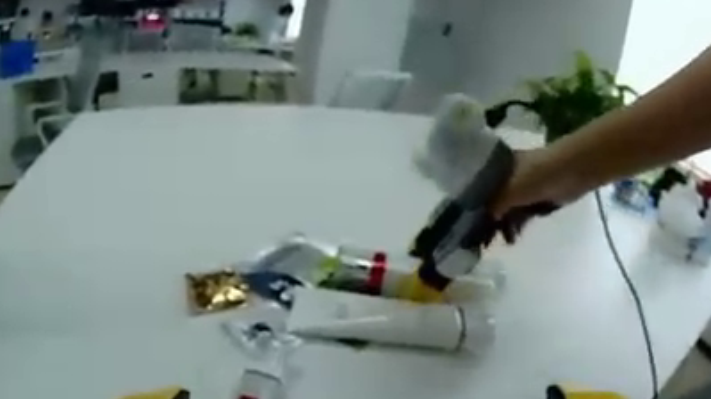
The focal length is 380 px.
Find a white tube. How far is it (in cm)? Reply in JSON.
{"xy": [326, 314], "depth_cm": 33.1}
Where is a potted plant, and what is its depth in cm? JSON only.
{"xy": [572, 100], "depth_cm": 91.3}
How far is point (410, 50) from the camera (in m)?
3.428
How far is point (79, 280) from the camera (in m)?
0.314
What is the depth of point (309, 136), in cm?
87.5
